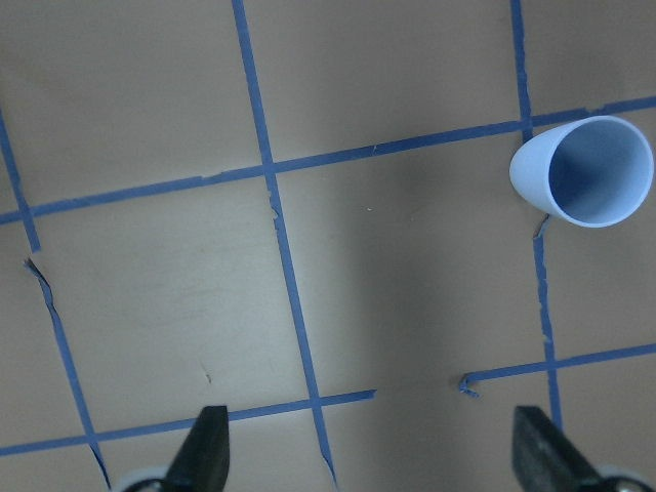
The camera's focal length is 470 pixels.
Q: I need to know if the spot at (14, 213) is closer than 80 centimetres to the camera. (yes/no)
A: yes
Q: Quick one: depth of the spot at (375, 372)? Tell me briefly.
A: Its depth is about 48.6 centimetres.
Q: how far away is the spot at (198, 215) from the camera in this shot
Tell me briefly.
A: The camera is 46.3 centimetres from the spot at (198, 215).
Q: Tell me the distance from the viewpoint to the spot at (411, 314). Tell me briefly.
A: It's 47.6 centimetres away.
